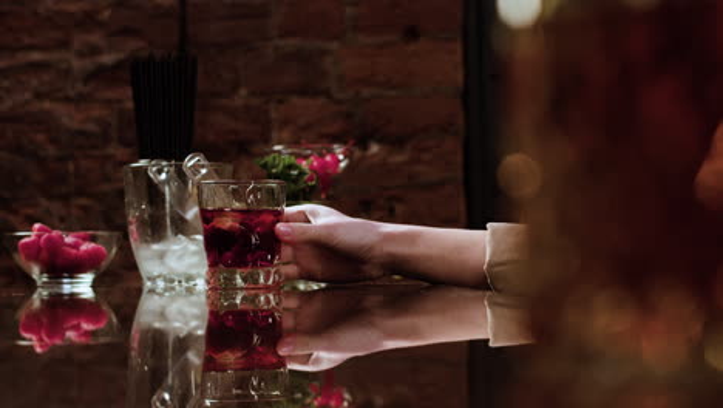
### Please tell me the depth of the second cocktail glass at column 241, row 232 as seen from the camera. Give it in millimetres. Number only.
1195

### Guess the length of the clear glass tumbler at column 166, row 221. Give it in millimetres. Number only.
121

### What would the second cocktail glass at column 241, row 232 measure tip to tip in millimetres? Number only.
94

### What depth does the camera see the shirt cuff at column 507, row 257 at in millimetres? Number only.
1195

### Give the depth of the clear glass tumbler at column 166, row 221 relative to the camera. Give it in millimetres. Number only.
1329

